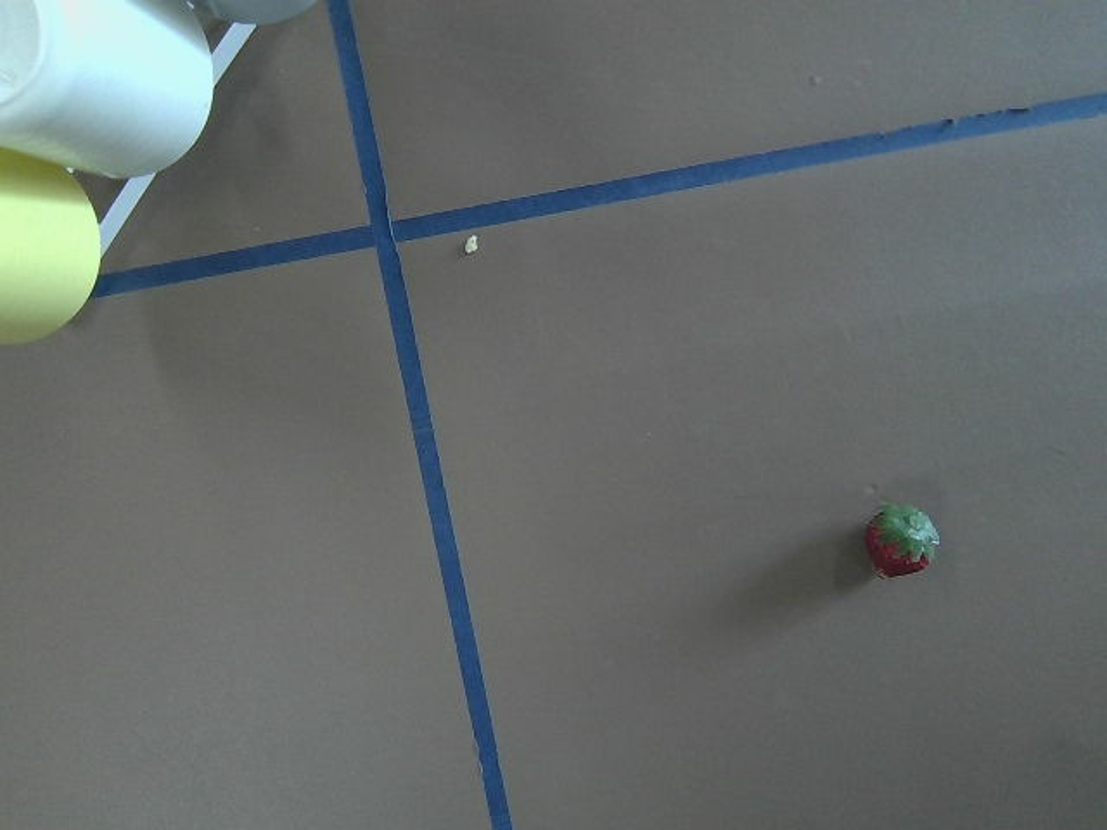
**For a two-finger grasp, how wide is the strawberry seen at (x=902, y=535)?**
~3.0cm

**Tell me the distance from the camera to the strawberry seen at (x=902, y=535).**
~35.8cm

